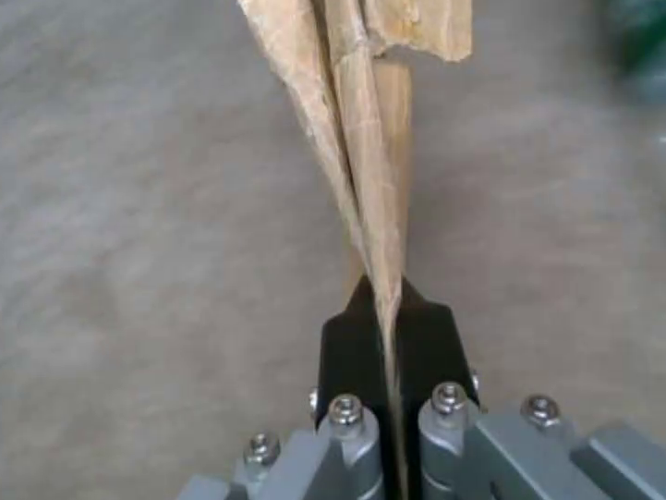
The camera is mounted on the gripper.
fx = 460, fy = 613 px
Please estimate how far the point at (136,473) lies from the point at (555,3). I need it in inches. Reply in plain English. 10.8 inches
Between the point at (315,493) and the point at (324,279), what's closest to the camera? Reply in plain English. That's the point at (315,493).
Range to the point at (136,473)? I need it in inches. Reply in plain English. 7.2 inches from the camera.
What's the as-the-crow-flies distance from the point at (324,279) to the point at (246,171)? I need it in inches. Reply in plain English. They're about 2.2 inches apart.
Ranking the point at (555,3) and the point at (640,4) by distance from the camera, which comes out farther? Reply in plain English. The point at (555,3) is the farther one.
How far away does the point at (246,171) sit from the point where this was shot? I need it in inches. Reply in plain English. The depth is 8.7 inches.
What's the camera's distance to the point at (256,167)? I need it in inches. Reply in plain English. It's roughly 8.7 inches from the lens.
